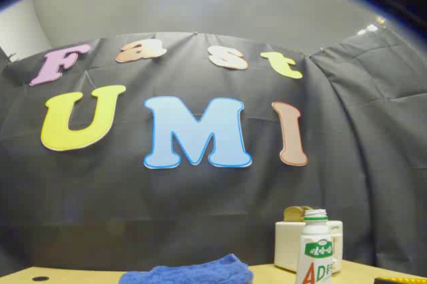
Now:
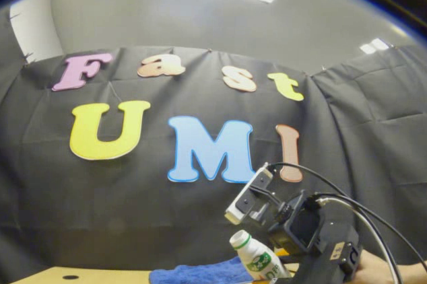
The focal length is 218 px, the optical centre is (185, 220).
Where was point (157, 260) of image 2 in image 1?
[136, 259]
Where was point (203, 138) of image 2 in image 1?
[184, 118]
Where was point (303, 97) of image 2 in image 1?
[302, 75]
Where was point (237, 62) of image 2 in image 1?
[225, 42]
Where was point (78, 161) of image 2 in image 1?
[49, 153]
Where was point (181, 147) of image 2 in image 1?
[159, 129]
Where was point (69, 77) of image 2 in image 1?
[46, 70]
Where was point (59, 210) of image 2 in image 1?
[33, 207]
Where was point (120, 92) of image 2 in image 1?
[96, 79]
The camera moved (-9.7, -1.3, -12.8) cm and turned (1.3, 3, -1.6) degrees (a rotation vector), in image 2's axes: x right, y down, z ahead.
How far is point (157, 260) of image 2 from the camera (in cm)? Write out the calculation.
Match in image 1: (136, 259)
Lens distortion: too large to triangulate
Estimated depth ≈ 83.0 cm
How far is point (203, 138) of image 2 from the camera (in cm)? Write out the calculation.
Match in image 1: (184, 118)
Lens distortion: too large to triangulate
Estimated depth ≈ 82.9 cm
